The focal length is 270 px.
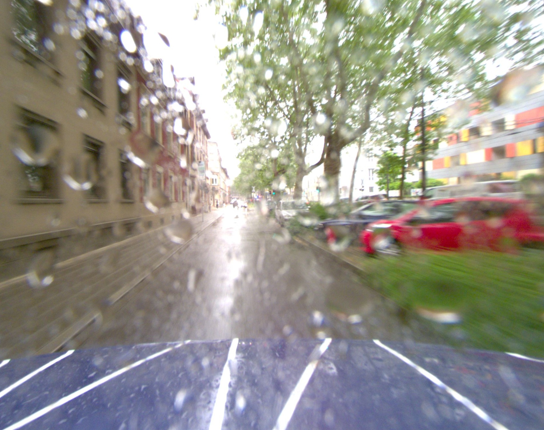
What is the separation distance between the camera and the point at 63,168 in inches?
251

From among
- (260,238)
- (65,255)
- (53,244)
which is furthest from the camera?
(260,238)

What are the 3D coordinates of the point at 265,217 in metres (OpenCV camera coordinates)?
(-0.73, 0.13, 21.75)

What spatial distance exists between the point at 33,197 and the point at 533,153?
3763 centimetres

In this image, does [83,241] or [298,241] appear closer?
[83,241]

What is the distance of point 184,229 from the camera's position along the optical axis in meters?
15.1

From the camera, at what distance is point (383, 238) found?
688cm

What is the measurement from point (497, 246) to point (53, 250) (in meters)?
9.44

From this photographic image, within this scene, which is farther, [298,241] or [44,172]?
[298,241]

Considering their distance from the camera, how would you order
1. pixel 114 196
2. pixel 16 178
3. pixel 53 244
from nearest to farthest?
pixel 16 178, pixel 53 244, pixel 114 196

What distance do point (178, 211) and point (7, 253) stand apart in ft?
48.5

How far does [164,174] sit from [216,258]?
993cm

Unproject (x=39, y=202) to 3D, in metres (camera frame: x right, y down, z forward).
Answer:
(-5.44, -0.29, 5.70)

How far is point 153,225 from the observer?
13.3 meters

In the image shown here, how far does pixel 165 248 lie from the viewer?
30.3 feet

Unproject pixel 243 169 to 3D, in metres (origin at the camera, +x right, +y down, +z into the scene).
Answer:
(-7.91, -11.79, 69.18)

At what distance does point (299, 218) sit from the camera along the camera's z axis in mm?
12295

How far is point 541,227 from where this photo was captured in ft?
18.9

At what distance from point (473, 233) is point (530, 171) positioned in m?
25.4

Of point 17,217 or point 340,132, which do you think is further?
point 340,132

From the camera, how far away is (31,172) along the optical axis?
18.9 ft

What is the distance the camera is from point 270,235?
1180cm

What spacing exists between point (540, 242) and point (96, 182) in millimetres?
11012
